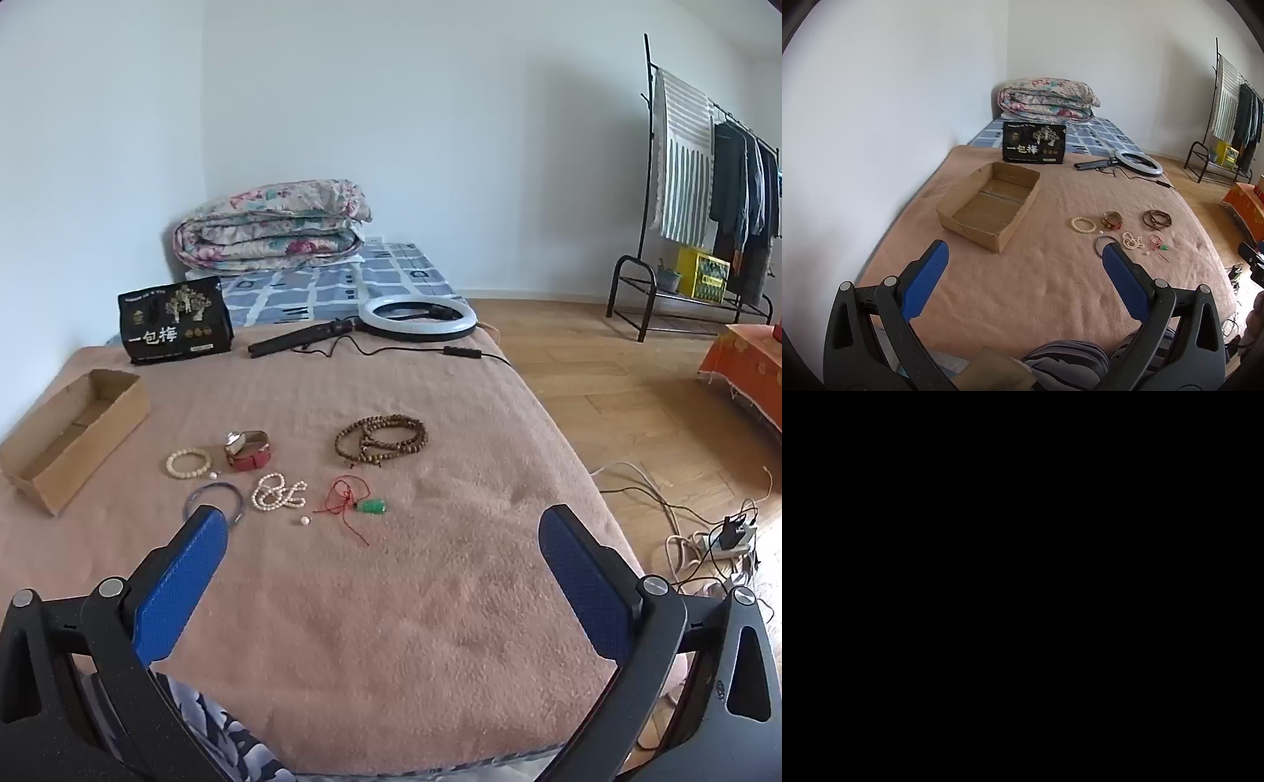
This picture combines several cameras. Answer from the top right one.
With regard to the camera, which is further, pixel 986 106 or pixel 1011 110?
pixel 1011 110

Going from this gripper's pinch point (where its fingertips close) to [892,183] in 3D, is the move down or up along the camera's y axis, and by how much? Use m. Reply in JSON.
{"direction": "up", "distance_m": 0.053}

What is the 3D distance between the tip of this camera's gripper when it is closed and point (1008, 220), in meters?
0.31

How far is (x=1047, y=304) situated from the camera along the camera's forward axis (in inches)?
10.94

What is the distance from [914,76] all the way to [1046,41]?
143.1 centimetres

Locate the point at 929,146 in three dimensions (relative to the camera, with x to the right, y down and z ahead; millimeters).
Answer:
(-331, -152, 581)

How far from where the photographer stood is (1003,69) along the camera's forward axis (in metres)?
1.36

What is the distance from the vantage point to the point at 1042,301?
0.28 metres

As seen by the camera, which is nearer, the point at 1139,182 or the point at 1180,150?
the point at 1139,182

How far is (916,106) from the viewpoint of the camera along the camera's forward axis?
46.2 centimetres

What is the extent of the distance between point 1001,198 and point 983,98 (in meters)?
0.81

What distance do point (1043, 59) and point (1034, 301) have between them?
5.817 feet

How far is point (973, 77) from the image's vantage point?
0.84 m

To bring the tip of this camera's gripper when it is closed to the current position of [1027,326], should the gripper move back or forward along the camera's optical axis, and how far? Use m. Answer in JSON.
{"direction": "forward", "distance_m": 0.112}

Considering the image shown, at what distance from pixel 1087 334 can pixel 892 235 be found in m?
0.48

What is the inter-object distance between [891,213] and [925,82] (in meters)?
0.42

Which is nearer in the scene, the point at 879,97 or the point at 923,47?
the point at 879,97

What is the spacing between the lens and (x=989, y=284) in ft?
1.01

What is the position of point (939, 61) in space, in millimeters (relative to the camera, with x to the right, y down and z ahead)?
(-306, -466, 504)

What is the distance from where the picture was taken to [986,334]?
227 mm

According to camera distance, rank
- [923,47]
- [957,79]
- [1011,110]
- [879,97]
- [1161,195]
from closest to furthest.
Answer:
1. [879,97]
2. [923,47]
3. [1161,195]
4. [957,79]
5. [1011,110]

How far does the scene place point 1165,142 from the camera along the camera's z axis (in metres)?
1.63

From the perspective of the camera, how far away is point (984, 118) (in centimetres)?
112.7

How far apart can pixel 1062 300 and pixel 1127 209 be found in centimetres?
34.2

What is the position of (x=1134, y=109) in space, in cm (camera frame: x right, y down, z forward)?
(113.0, -82.2, 151.6)

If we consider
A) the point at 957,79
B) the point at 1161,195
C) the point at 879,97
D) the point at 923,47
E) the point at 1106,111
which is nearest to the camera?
the point at 879,97

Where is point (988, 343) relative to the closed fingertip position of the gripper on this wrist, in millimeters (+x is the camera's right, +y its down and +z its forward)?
(-54, 206, 83)
